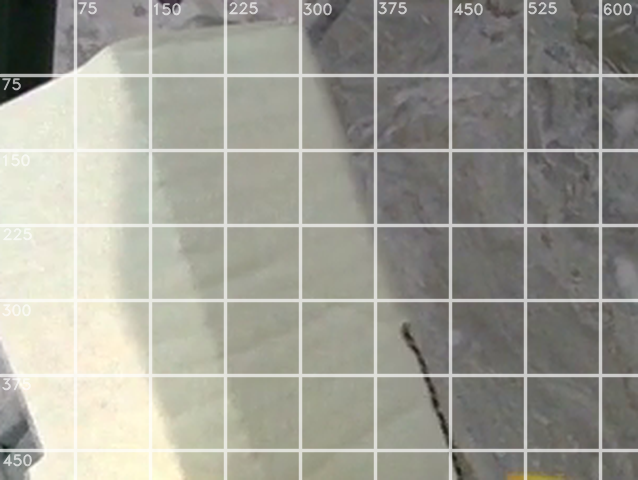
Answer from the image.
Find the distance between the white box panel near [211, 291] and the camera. Roughly 10.0 centimeters
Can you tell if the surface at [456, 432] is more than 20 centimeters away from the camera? Yep
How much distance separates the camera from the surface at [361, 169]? Roughly 65.1 centimeters
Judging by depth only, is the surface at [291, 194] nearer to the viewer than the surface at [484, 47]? Yep
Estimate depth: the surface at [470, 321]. Roughly 50.6 centimeters
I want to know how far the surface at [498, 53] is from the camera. Roughly 60.3 centimeters
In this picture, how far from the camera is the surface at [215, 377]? Roughly 9.9 centimeters
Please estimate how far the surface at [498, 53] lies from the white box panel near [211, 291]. Roughly 54.4 centimeters
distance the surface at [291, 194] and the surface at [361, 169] Roughly 54.7 centimeters
